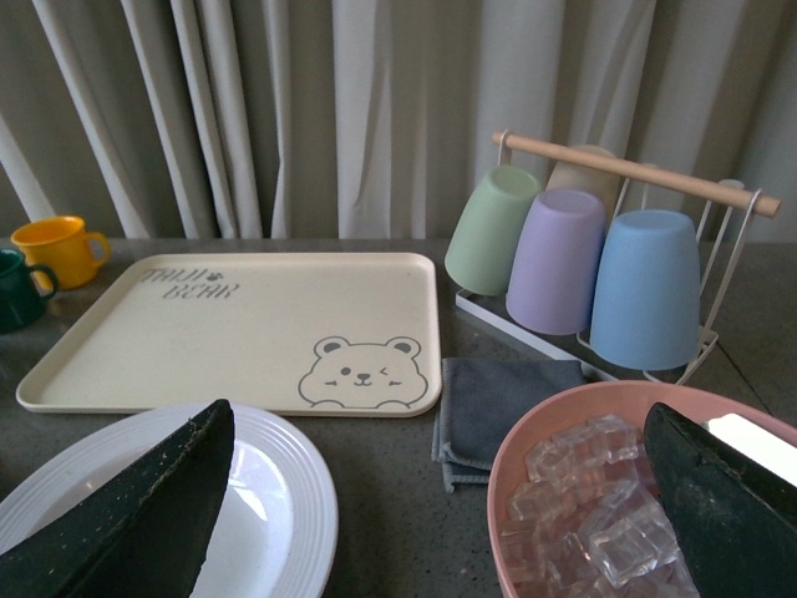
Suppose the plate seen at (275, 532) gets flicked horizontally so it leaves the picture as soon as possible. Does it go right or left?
Left

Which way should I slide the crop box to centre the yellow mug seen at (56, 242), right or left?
Left

